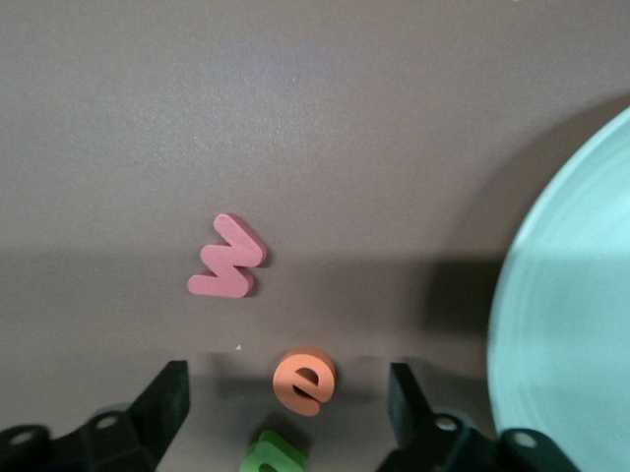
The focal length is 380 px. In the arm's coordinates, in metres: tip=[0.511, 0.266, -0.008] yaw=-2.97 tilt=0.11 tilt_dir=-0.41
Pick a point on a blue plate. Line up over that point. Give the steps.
Blue plate: pixel (558, 348)
Where the gripper would land: (292, 375)
Error right in the image ≈ 0.105 m
Error up in the image ≈ 0.016 m
Image right, in the arm's axes = (cos(yaw), sin(yaw)) = (cos(-2.97), sin(-2.97)) = (-0.985, -0.171)
Image up, in the arm's axes = (-sin(yaw), cos(yaw)) = (0.171, -0.985)
Move = error right × image right + error up × image up = 0.105 × (-0.985, -0.171) + 0.016 × (0.171, -0.985) = (-0.101, -0.034) m
Target = tip + move = (0.511, 0.266) + (-0.101, -0.034) = (0.410, 0.232) m
Length of the move = √((-0.101)² + (-0.034)²) = 0.107 m
Lined up to begin with (within 0.02 m)? 0.107 ≥ 0.02, so no
